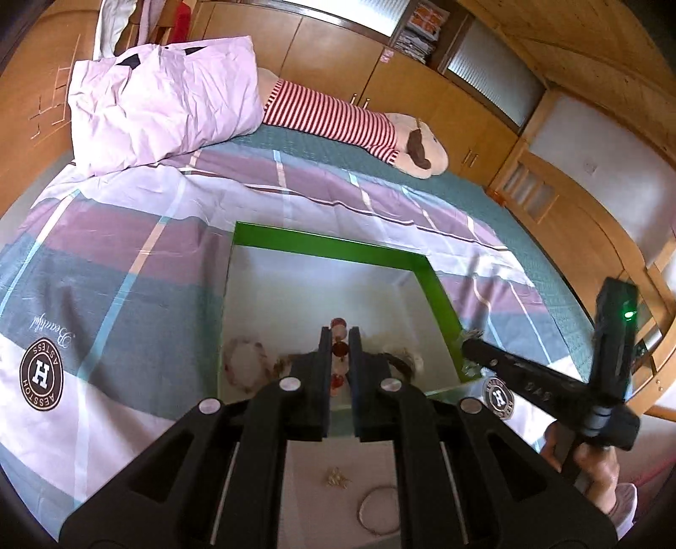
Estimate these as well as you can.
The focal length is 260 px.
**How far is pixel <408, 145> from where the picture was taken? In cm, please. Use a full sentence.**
From the lens, pixel <408, 145> is about 91.3 centimeters away.

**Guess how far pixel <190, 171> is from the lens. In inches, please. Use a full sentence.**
The estimated depth of pixel <190, 171> from the camera is 17.0 inches.

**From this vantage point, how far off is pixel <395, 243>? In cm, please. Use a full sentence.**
Pixel <395, 243> has a depth from the camera of 52.2 centimeters.

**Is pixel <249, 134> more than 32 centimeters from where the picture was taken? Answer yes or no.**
Yes

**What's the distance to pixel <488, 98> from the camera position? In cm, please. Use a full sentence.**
Relative to the camera, pixel <488, 98> sits at a depth of 107.1 centimeters.

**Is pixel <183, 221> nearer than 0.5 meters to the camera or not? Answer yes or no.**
Yes

